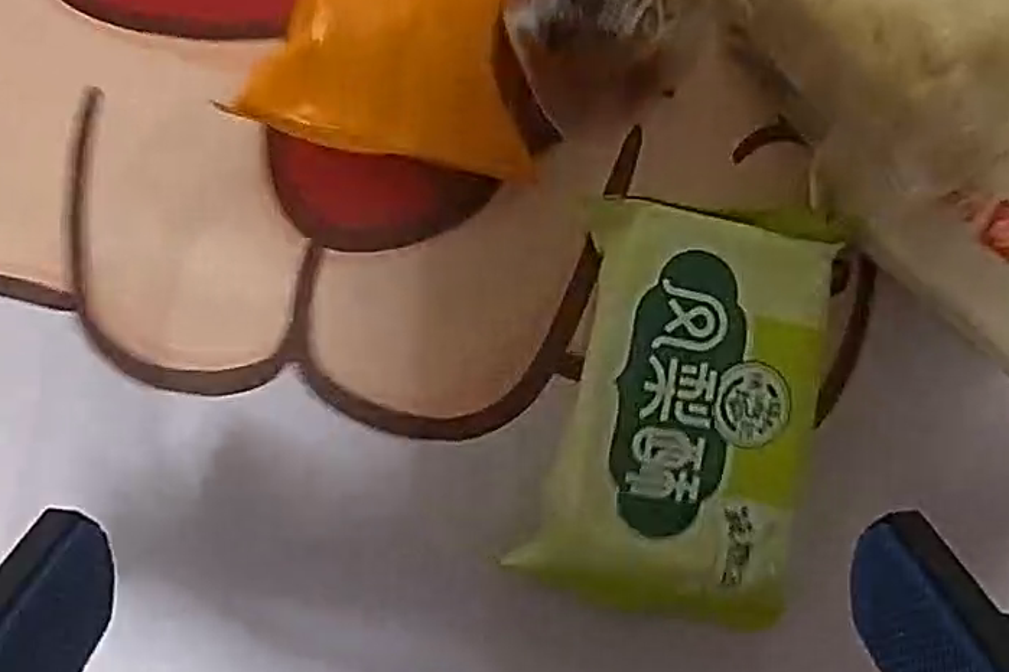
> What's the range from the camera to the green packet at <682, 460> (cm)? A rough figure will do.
13 centimetres
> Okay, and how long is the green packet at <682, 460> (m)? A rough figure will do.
0.06 metres
